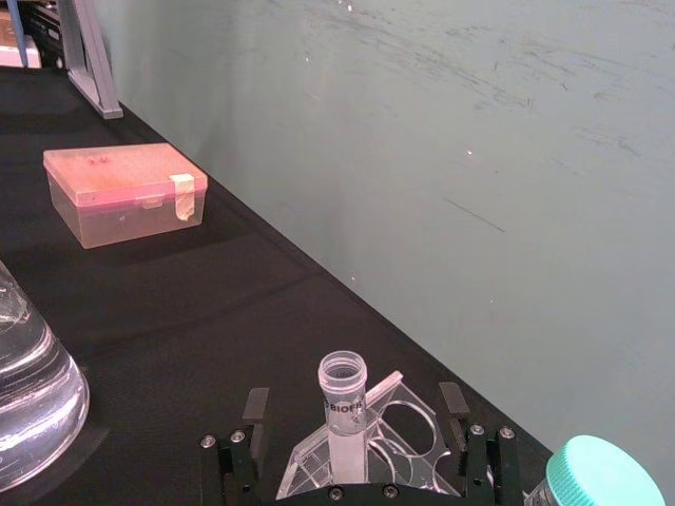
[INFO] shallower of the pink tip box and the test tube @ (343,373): the test tube
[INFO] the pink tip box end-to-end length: 13.4 cm
